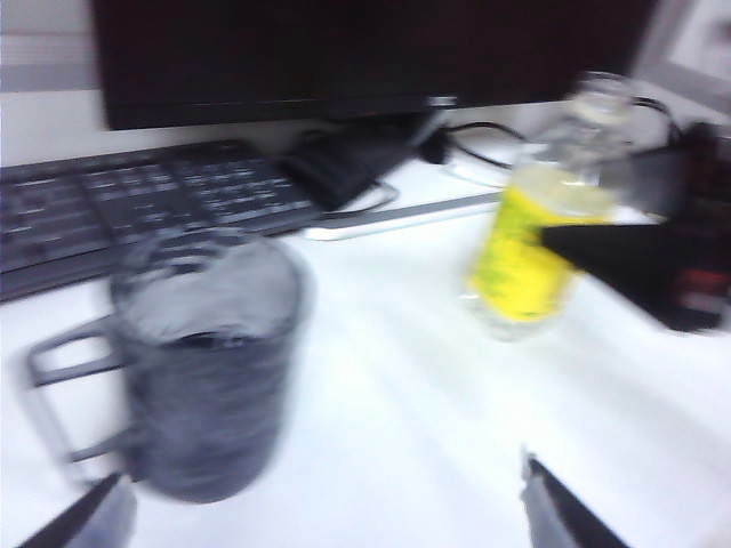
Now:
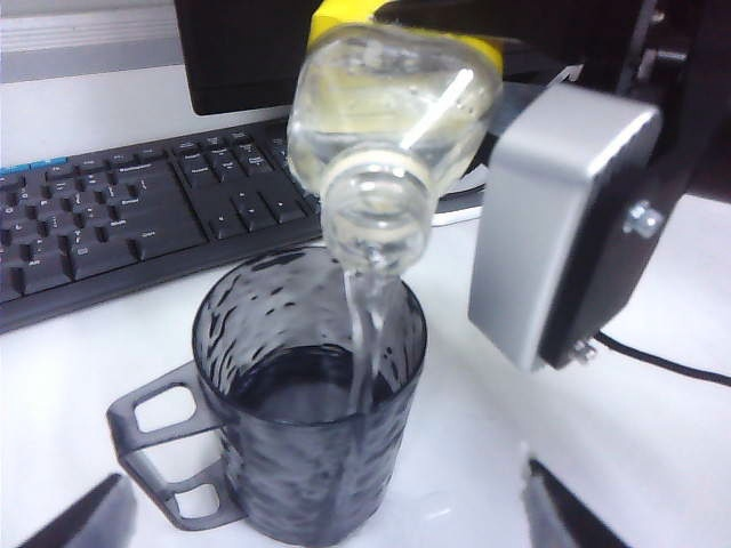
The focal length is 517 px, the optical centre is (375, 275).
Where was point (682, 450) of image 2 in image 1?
[531, 410]
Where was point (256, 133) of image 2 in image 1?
[163, 155]
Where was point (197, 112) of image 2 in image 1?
[107, 128]
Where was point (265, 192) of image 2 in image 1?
[172, 204]
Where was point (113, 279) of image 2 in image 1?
[18, 278]
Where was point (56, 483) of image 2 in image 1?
out of view
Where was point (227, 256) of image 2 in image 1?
hidden
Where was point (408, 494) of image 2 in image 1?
[303, 454]
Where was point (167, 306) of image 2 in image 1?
[72, 306]
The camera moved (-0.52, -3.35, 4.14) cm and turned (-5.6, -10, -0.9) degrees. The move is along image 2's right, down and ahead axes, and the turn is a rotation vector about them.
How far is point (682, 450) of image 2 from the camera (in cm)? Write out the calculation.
Same point in image 1: (531, 410)
Lens distortion: small
Without the rotation = (531, 410) rotated by (5.6, 10, 0.9) degrees = (629, 368)
Disparity in y = 368 − 450 = -82 px
Pixels from centre = 368 − 275 = 93 px
Depth = (focal length × move down − pixels from centre × move ahead) / disparity = (517 × (-3.35) − 93 × 4.14) / (-82) = (-1731.95 − 385.02) / (-82) = -2116.97 / (-82) = 25.8 cm
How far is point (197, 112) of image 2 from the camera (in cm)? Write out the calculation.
Same point in image 1: (107, 128)
Lens distortion: small
Without the rotation = (107, 128) rotated by (5.6, 10, 0.9) degrees = (209, 81)
Disparity in y = 81 − 112 = -31 px
Pixels from centre = 81 − 275 = -194 px
Depth = (focal length × move down − pixels from centre × move ahead) / disparity = (517 × (-3.35) − (-194) × 4.14) / (-31) = (-1731.95 − (-803.16)) / (-31) = -928.79 / (-31) = 30.0 cm
